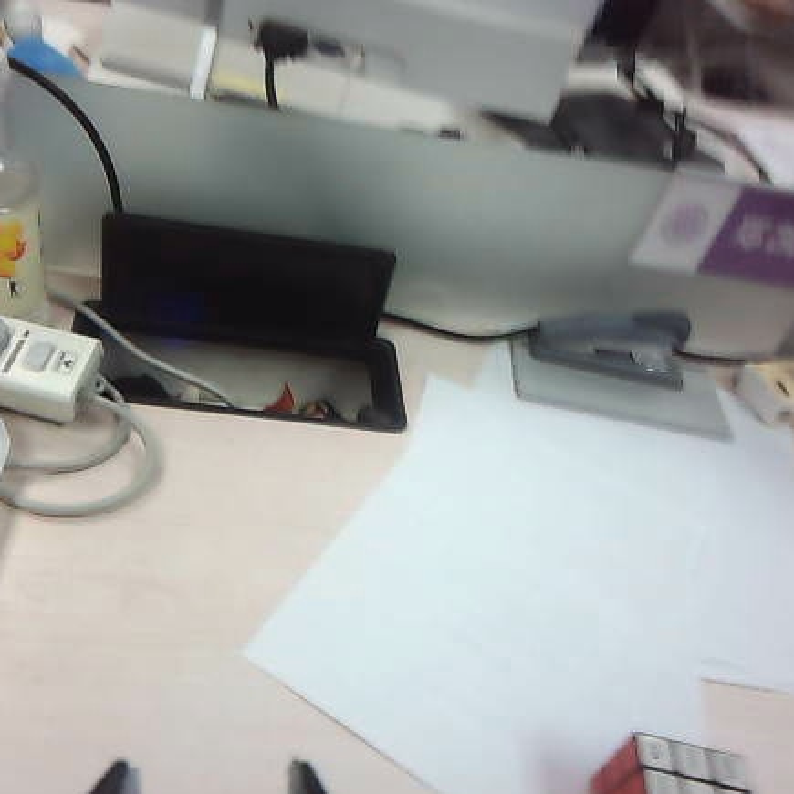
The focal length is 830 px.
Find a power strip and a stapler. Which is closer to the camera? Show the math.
Power strip: at (44, 373), depth ≈ 55.2 cm
Stapler: at (619, 345), depth ≈ 70.6 cm
Comparison: 55.2 < 70.6
Answer: power strip
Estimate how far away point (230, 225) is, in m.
0.667
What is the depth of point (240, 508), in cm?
55.7
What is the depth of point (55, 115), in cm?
59.4
